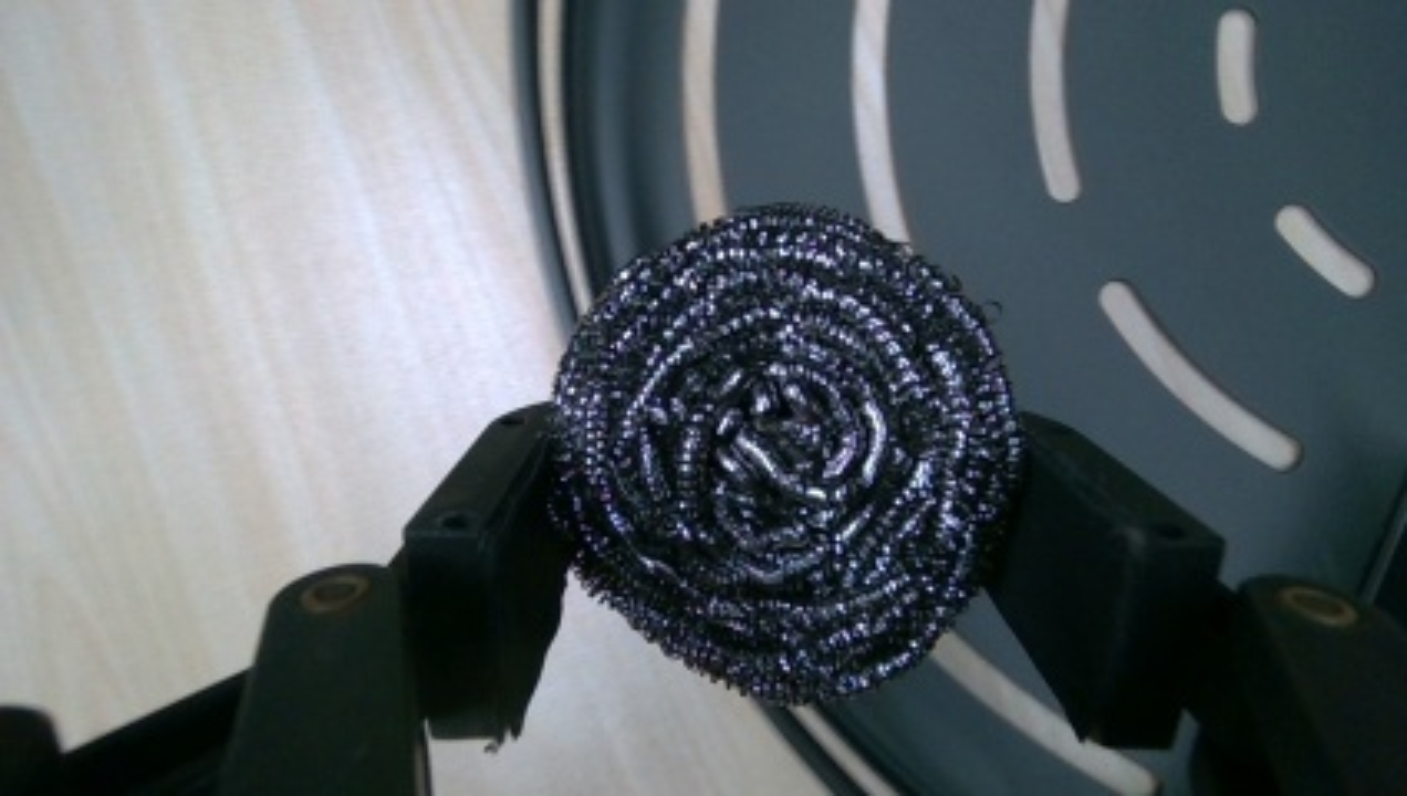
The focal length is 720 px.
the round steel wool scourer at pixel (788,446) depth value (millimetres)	69
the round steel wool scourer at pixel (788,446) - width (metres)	0.048
